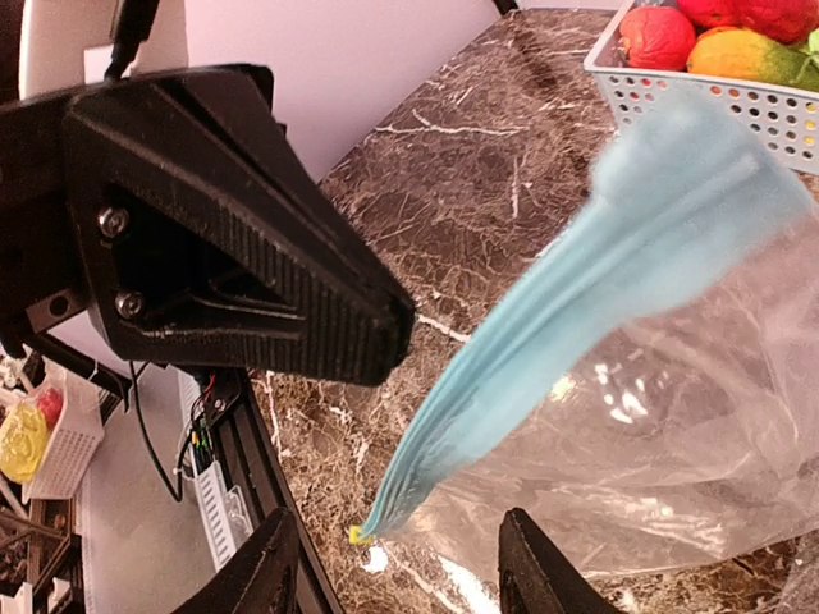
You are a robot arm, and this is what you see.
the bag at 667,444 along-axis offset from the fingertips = 10 cm.
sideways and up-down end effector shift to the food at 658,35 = 21 cm right, 17 cm up.
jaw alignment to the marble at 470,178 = 8 cm right, 2 cm up.
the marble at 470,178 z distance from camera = 45 cm.
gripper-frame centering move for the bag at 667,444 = 16 cm right, 8 cm down.
